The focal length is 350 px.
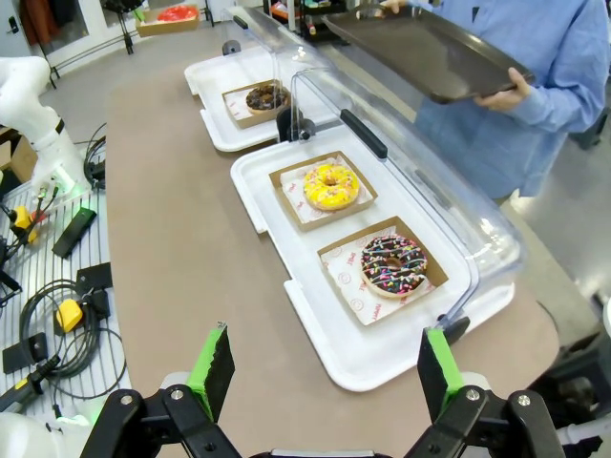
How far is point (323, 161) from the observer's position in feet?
1.982

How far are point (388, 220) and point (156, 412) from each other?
1.499 ft

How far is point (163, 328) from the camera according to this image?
1.506 ft

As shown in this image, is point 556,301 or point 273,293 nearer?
point 273,293

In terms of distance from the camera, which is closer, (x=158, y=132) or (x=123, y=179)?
(x=123, y=179)

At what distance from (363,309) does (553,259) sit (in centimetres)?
164.4

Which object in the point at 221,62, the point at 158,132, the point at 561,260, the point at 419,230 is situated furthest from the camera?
the point at 561,260

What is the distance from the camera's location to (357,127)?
38.5 centimetres

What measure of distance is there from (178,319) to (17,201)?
0.896m

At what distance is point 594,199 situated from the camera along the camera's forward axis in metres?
1.744

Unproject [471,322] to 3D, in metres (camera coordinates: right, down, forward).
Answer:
(0.221, 0.115, 0.417)

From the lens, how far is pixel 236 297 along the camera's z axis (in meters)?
0.485

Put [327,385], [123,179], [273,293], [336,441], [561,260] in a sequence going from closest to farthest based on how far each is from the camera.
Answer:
[336,441], [327,385], [273,293], [123,179], [561,260]

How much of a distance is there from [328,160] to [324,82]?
0.161 meters

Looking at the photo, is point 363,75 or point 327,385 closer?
point 327,385

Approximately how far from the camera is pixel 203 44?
283.4cm

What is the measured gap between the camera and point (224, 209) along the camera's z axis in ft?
1.905

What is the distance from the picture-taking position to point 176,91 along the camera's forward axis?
33.00 inches

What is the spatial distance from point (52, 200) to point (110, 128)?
270mm

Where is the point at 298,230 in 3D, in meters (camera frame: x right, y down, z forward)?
(-0.012, -0.011, 0.541)

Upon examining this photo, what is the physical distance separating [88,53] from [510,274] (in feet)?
14.011

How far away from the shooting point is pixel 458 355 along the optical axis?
421 millimetres

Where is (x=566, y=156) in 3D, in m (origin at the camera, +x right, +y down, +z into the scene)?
(1.929, -0.596, 1.990)
